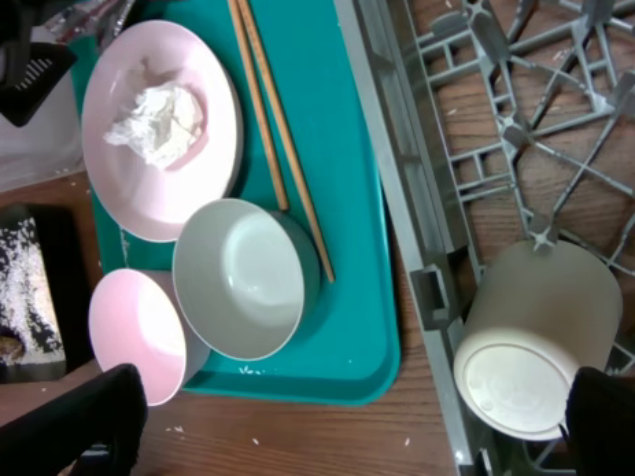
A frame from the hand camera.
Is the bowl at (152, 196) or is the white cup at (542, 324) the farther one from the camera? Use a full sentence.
Of the bowl at (152, 196) and the white cup at (542, 324), the one sitting further away is the bowl.
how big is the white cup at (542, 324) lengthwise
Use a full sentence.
Physically, the white cup at (542, 324) is about 10.0 centimeters in length.
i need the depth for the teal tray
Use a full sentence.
From where the picture was taken, the teal tray is about 35.1 centimeters away.
